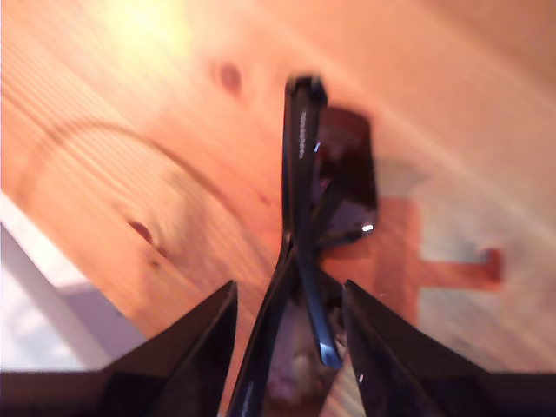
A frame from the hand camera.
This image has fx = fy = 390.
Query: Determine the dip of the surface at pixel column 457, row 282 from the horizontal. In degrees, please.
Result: 0 deg
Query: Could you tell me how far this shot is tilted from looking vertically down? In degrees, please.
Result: 13 deg
